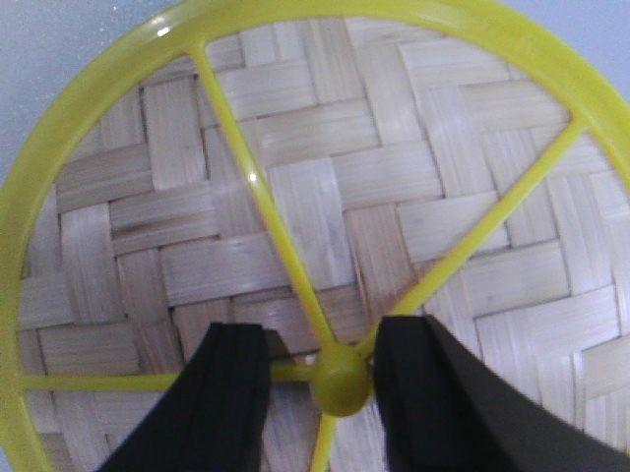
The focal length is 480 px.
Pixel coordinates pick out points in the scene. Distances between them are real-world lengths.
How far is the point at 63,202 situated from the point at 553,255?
14.0cm

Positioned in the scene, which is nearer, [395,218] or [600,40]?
[395,218]

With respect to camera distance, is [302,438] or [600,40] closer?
[302,438]

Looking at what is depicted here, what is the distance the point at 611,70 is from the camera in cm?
16.3

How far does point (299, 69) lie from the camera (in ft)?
0.446

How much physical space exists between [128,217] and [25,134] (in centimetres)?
5.8

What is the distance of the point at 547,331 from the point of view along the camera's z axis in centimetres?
13.7

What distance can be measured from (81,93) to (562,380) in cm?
16.1

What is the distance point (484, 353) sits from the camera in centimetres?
13.4

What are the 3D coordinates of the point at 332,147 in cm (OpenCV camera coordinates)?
(0.6, -2.1, 13.2)

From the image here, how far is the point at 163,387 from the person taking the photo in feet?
0.442

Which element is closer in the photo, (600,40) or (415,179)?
(415,179)

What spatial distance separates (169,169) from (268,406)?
0.068 m

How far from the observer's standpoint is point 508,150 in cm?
13.6

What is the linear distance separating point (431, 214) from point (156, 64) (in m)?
0.089

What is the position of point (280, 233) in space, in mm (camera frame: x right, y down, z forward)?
(-8, 2, 129)

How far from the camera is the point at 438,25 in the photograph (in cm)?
14.0

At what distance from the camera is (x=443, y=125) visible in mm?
135

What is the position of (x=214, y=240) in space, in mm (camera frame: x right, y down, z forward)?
(-26, 4, 131)

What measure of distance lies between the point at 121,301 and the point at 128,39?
75mm

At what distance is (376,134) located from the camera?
0.133 meters
